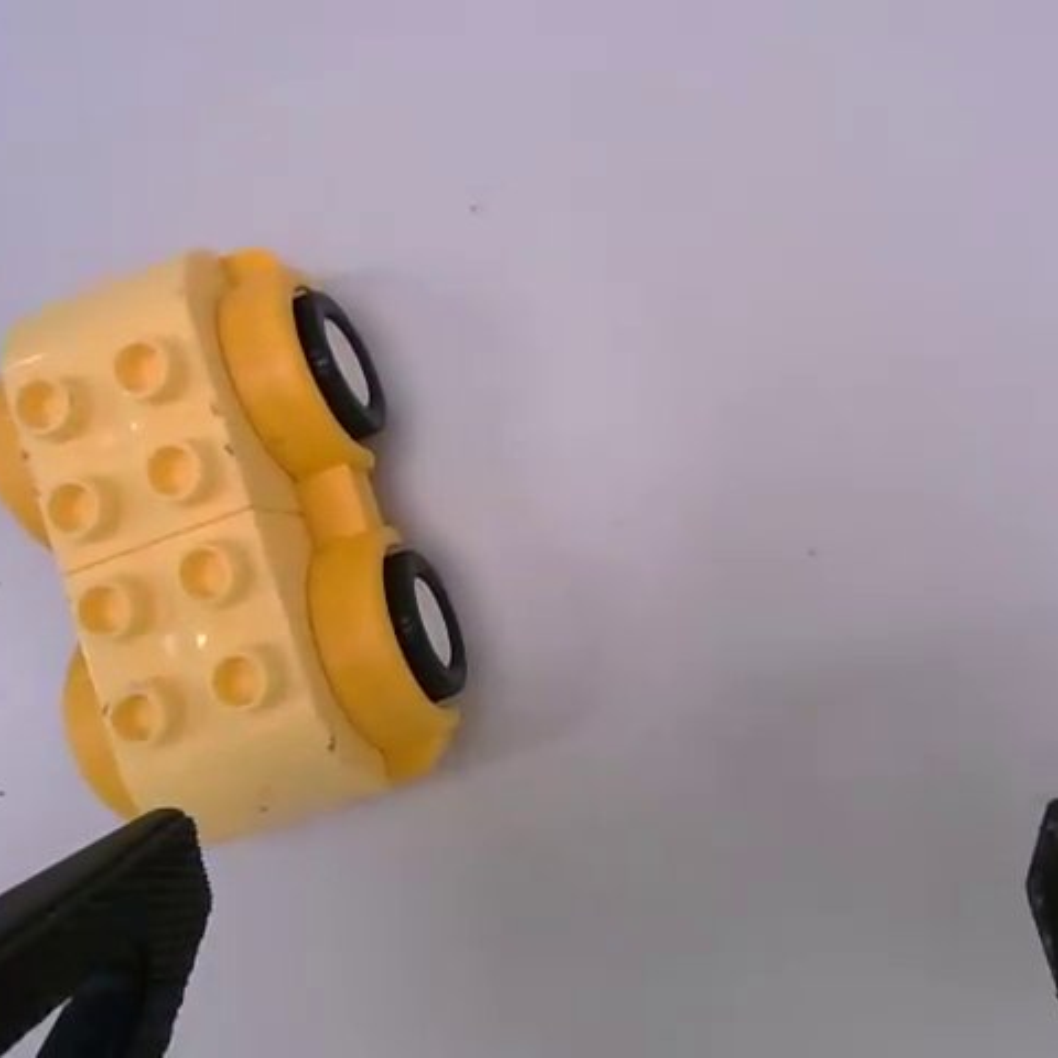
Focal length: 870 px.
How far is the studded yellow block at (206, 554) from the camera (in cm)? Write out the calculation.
Real span ≈ 8.7 cm
Edges: (117, 284), (293, 818)
Apparent span = √((293 - 117)² + (818 - 284)²) = 562 px
Distance = focal length × real span / apparent span = 870 × 8.7 / 562 = 13.5 cm
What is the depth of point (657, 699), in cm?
15.9
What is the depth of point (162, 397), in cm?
12.7
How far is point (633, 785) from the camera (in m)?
0.159
